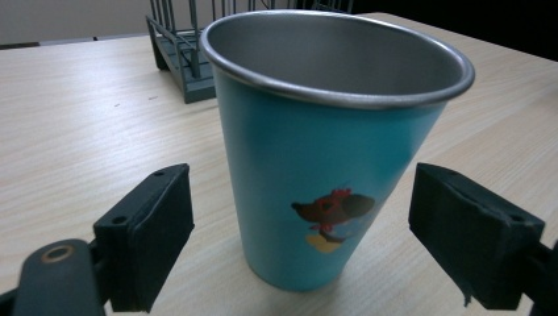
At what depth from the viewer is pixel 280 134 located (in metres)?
0.077

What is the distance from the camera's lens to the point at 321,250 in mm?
113

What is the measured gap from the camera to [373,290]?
0.480 feet

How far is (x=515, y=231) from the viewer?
0.062 m

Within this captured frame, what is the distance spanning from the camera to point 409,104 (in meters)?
0.067

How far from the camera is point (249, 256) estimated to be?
0.463 feet

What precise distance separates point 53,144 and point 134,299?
20.6 cm

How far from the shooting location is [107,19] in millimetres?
1329

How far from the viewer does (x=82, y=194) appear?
7.11 inches

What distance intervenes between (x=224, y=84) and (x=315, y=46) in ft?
0.233

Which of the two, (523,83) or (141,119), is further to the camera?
(523,83)

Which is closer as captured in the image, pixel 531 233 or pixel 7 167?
pixel 531 233

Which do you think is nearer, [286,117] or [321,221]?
[286,117]

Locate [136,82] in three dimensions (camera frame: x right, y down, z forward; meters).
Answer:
(-0.155, -0.082, 0.308)

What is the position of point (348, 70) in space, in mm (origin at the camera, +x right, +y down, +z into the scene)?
(33, -42, 135)

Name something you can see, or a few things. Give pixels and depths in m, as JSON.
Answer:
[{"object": "upright teal cup", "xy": [336, 152], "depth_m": 0.076}]

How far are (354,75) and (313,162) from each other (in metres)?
0.072

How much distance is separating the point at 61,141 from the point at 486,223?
265 mm
